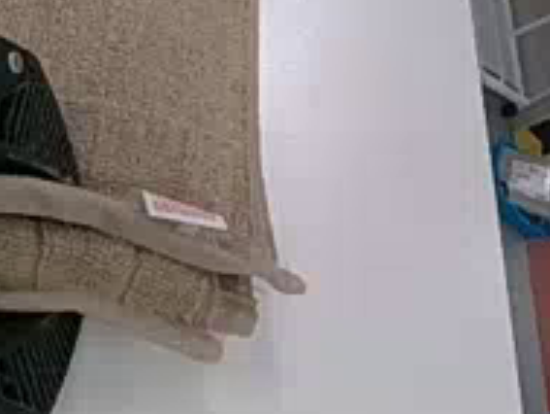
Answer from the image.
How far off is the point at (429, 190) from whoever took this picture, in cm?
34.0 cm

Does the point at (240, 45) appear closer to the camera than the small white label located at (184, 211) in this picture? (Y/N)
N

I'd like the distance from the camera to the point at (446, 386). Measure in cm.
30.5 cm

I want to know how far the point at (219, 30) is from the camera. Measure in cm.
27.7 cm

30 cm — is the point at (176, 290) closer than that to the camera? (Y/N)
Y

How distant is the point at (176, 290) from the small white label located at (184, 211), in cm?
3.1 cm

